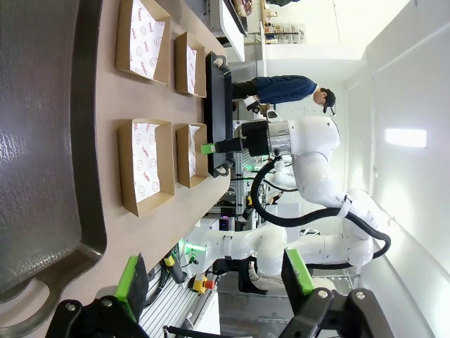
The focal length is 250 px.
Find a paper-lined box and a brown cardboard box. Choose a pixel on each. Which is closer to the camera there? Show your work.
Paper-lined box: pixel (131, 189), depth ≈ 36.2 cm
Brown cardboard box: pixel (186, 39), depth ≈ 52.9 cm
Compare the depths: 36.2 < 52.9
Closer to the camera: paper-lined box
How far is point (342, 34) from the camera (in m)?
3.691
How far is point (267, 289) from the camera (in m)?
3.385
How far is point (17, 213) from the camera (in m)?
0.190
